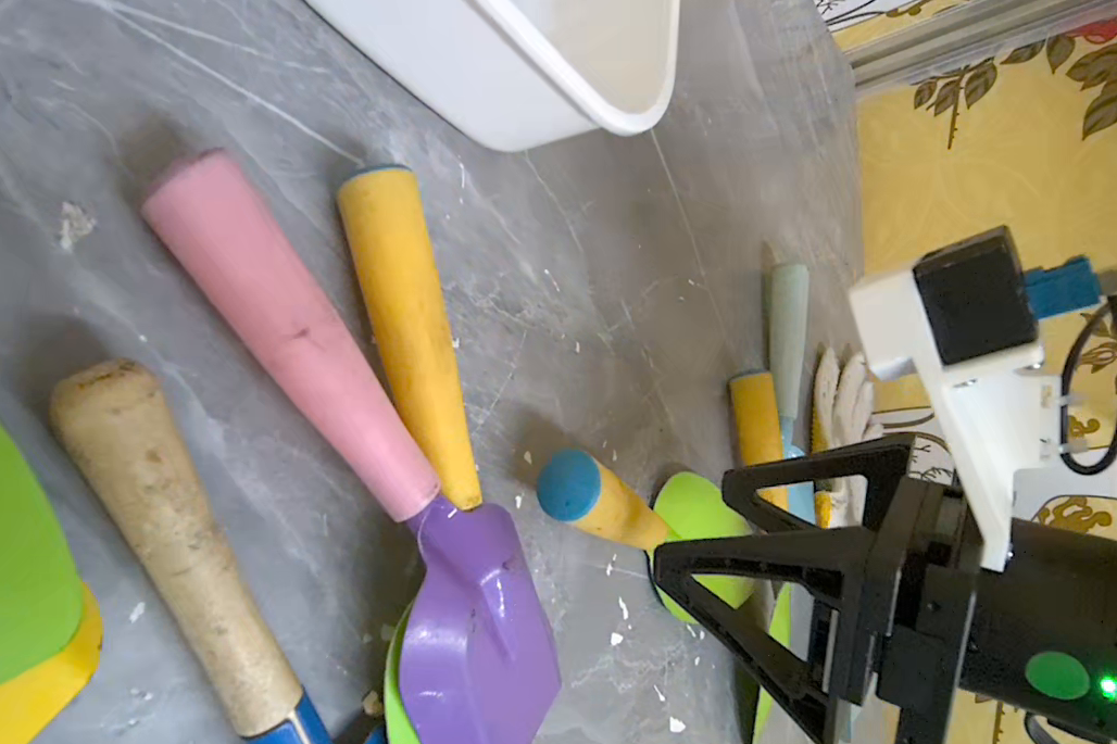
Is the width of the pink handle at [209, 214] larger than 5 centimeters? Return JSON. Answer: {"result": false}
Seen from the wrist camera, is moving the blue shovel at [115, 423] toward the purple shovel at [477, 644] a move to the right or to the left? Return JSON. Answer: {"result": "right"}
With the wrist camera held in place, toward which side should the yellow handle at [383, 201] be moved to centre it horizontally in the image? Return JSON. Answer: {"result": "right"}
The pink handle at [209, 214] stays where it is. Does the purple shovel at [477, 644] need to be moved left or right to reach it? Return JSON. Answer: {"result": "left"}
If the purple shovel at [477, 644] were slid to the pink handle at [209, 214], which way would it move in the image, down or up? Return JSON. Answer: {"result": "up"}
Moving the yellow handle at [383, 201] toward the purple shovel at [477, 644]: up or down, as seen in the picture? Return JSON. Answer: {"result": "down"}
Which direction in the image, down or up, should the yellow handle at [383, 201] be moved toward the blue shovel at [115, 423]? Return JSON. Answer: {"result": "down"}
